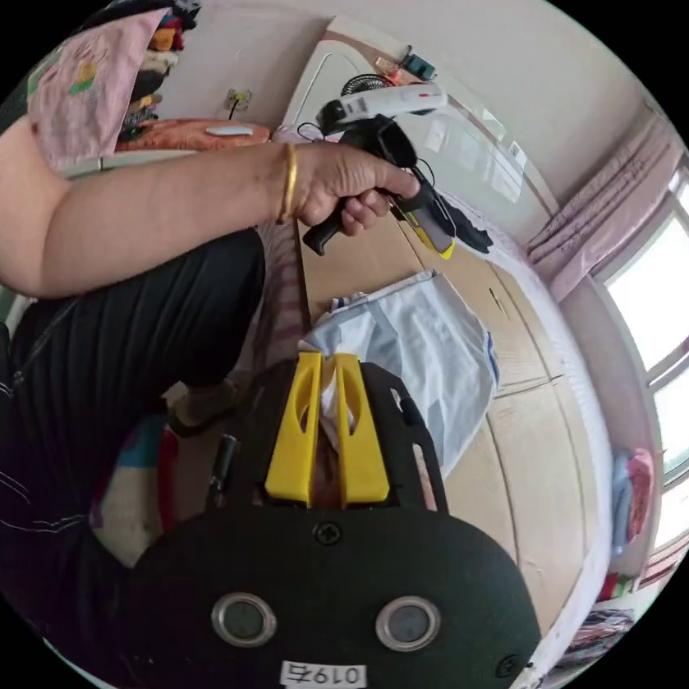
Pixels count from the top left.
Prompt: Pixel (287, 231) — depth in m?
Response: About 0.401 meters.

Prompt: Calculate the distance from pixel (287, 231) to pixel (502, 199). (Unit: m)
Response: The distance is about 1.826 meters.

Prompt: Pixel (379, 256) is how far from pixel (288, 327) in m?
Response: approx 0.225 meters

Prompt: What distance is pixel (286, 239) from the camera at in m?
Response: Its depth is about 0.392 meters.

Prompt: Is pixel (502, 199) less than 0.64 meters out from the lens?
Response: No

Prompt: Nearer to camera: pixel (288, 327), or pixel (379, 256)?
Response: Should be pixel (288, 327).

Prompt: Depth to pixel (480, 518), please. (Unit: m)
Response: Roughly 0.235 meters from the viewpoint.

